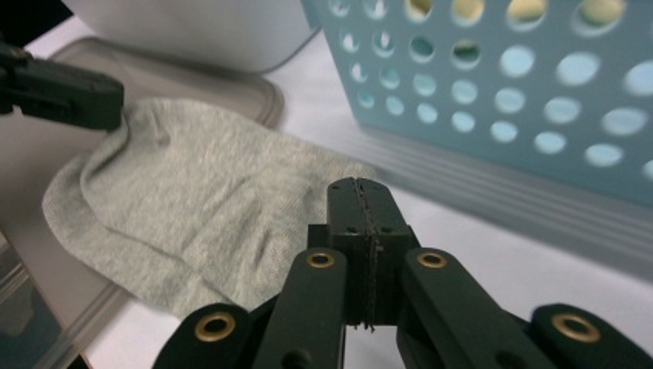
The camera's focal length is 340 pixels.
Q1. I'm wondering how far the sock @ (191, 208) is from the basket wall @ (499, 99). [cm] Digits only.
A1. 13.4

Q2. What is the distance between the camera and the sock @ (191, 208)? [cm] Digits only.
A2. 15.5

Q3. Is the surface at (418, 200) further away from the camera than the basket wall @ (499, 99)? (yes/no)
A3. Yes.

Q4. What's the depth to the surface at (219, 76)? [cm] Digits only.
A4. 24.1

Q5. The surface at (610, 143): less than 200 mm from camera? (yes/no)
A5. Yes.

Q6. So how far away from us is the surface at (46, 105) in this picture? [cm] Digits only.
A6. 16.1

